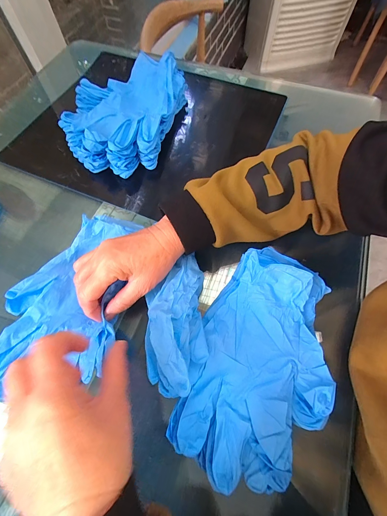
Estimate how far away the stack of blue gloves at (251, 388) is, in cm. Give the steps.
Edge pixels: (299, 263), (222, 494)
Real size ≈ 25.4 cm
Size in pixels = sqrt((299 - 222)^2 + (494 - 263)^2) = 243 px
Focal length ≈ 250 px
Distance from the camera = focal length * real size / size in pixels = 250 * 25.4 / 243 = 26.1 cm
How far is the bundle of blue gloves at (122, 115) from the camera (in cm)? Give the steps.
Edge pixels: (61, 113), (178, 113)
Real size ≈ 20.0 cm
Size in pixels = 178 - 61 = 117 px
Distance from the camera = focal length * real size / size in pixels = 250 * 20.0 / 117 = 42.7 cm
